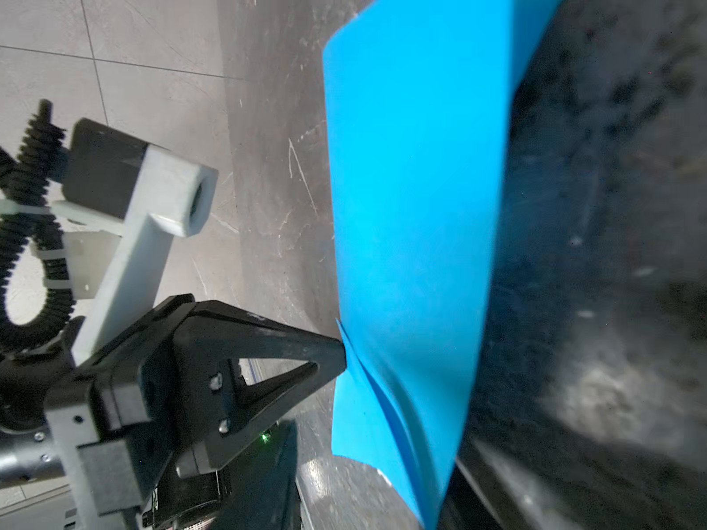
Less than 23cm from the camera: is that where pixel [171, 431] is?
yes
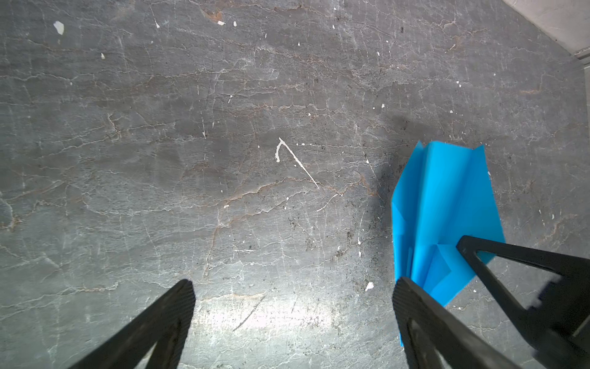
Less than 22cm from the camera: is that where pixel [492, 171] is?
no
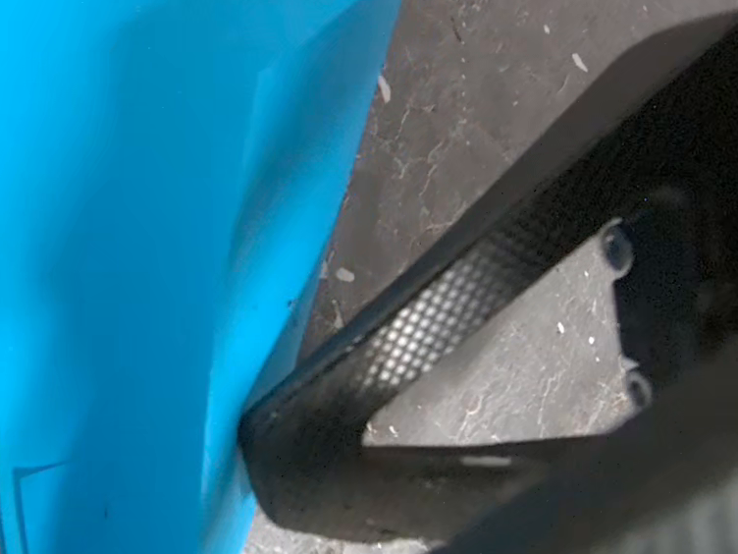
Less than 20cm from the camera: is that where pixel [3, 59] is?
yes
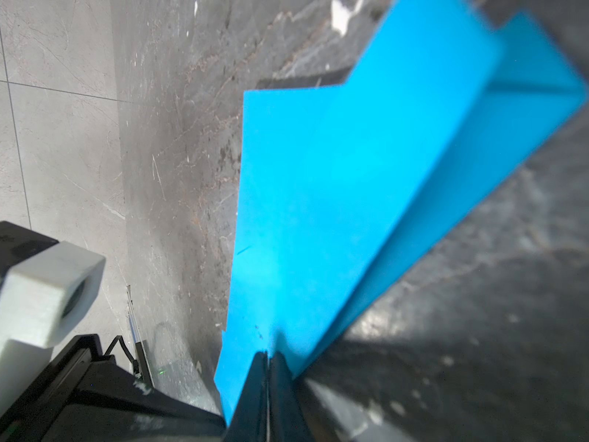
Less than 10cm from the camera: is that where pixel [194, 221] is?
no
